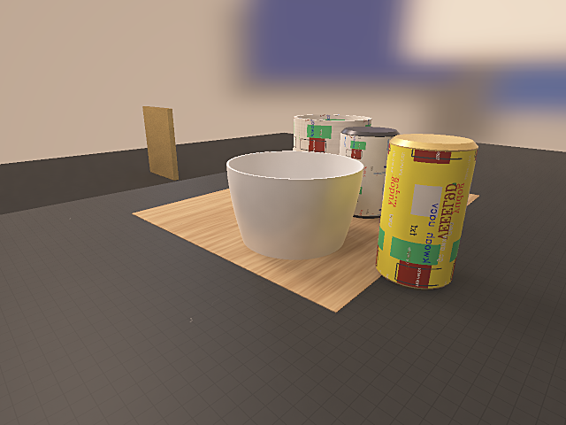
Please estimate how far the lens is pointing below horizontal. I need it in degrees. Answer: 20
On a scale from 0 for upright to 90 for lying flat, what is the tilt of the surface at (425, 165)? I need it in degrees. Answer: 0
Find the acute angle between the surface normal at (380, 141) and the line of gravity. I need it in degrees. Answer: 89
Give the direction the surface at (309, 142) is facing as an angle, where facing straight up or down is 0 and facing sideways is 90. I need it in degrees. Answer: 90
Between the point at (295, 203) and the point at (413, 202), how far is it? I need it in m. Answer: 0.098
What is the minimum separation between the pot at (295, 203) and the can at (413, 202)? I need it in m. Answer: 0.030
